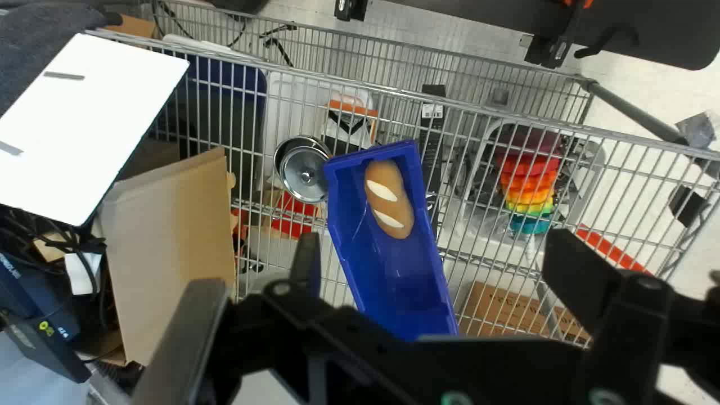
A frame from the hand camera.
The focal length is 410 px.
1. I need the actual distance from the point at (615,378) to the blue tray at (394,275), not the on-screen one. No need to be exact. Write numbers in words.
sixty-five centimetres
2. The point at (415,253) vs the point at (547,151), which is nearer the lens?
the point at (415,253)
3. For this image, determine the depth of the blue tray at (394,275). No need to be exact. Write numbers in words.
seventy-two centimetres
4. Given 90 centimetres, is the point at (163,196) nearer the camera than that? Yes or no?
yes
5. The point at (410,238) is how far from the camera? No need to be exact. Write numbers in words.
sixty-seven centimetres
